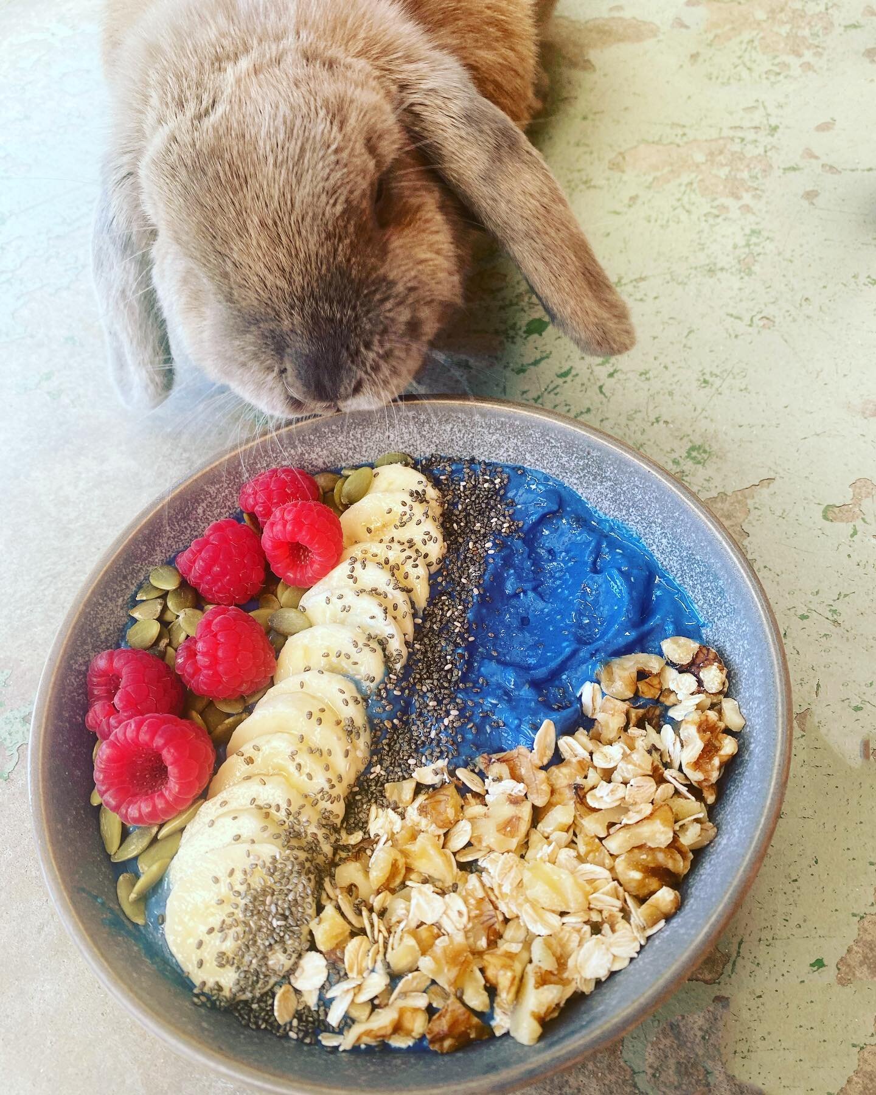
Prompt: Looking at the picture, what's the actual width of the raspberry @ 153,768?
Response: ~2.0 cm

Prompt: What's the span of the sliced banana row along its longest direction?
Response: ~10.6 cm

Prompt: what is distance of the sliced banana row to the camera
Response: ~21.7 cm

Prompt: In this picture, how far from the camera is the raspberry @ 153,768?
Response: ~22.0 cm

